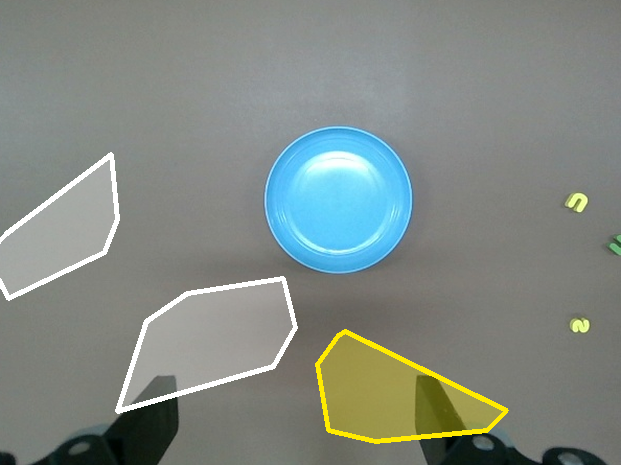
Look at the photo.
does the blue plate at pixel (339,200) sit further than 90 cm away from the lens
Nope
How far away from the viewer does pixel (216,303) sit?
59.5 cm
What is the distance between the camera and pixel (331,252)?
56.8 cm
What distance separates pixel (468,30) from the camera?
52.2 cm
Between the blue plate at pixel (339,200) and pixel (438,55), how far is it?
23.3 cm
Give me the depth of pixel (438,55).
52.8 cm
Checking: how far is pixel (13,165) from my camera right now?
57.4 cm
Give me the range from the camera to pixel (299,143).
53.7 cm
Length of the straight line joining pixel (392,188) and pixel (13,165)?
52.8 cm
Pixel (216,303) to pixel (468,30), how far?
51.0 cm
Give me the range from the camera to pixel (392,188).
54.9 cm
